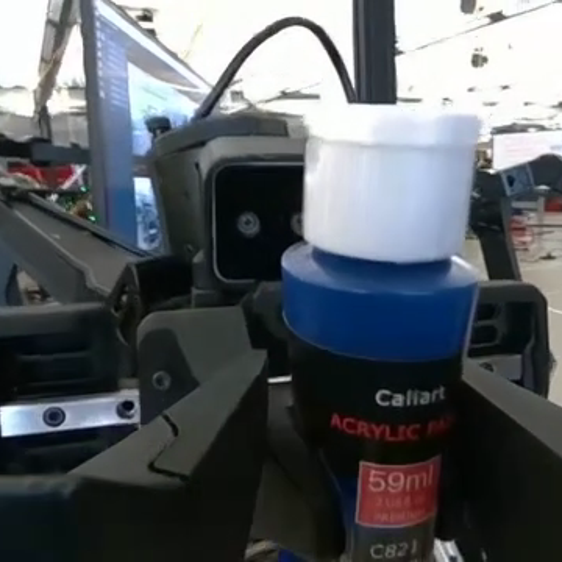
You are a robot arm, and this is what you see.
- Fingertips to the bottle at (381,286): how far?
a) 1.8cm
b) 4.3cm
c) 2.8cm
d) 6.7cm
- b) 4.3cm
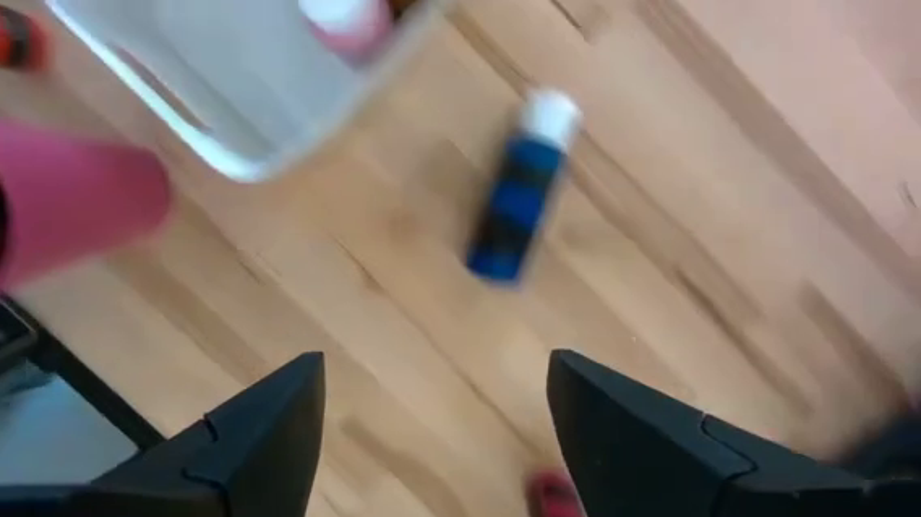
- Fingertips to the white cap at (552,115): how far?
a) 9.0cm
b) 4.1cm
c) 1.9cm
d) 19.6cm
- d) 19.6cm
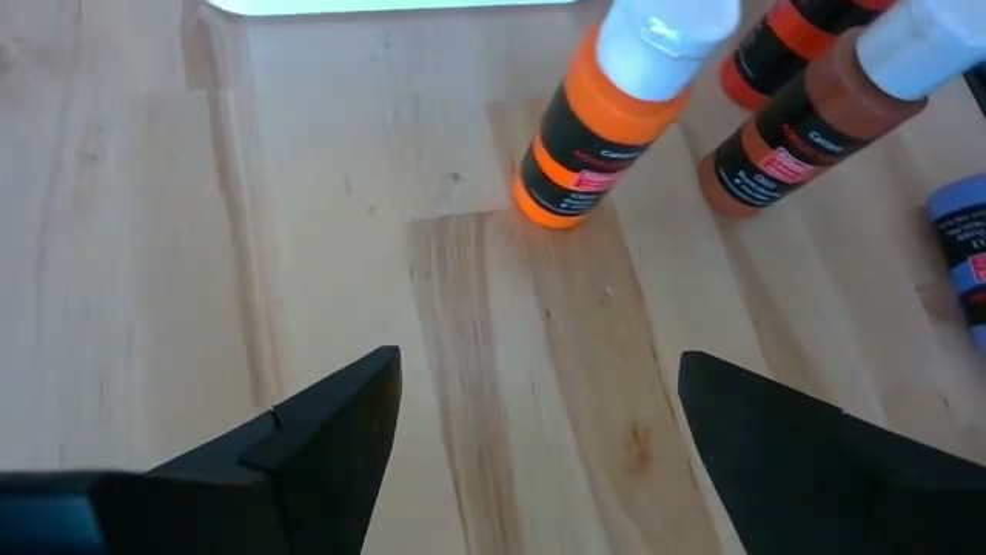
- Fingertips to the cap at (663,36): how far?
a) 7.6cm
b) 5.3cm
- a) 7.6cm
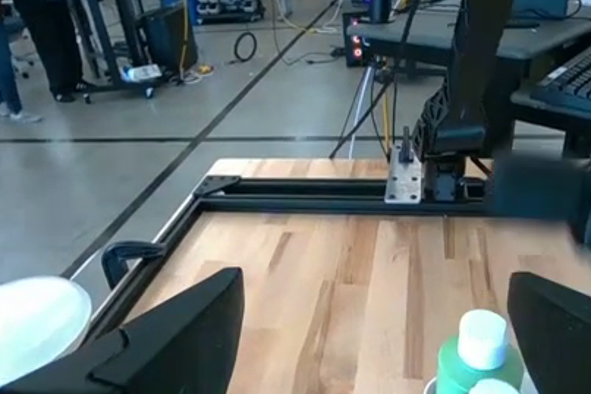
- Fingertips to the cap at (481,340): how far?
a) 9.0cm
b) 17.6cm
- b) 17.6cm
